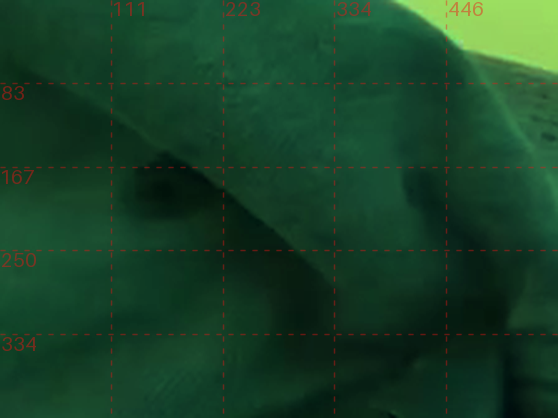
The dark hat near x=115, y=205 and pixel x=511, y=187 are 59 mm apart.
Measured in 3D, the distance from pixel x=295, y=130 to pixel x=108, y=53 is 28 mm.
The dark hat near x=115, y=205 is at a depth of 124 mm.
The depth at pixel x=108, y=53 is 111 mm.
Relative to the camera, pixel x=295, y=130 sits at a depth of 101 mm.
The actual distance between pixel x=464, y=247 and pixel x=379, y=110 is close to 20 mm.
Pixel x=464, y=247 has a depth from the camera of 97 mm.
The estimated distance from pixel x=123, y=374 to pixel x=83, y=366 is 6 mm.
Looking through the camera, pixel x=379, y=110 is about 100 mm away.
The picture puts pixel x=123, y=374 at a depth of 116 mm.
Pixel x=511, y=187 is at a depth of 93 mm.
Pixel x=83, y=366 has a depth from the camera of 118 mm.
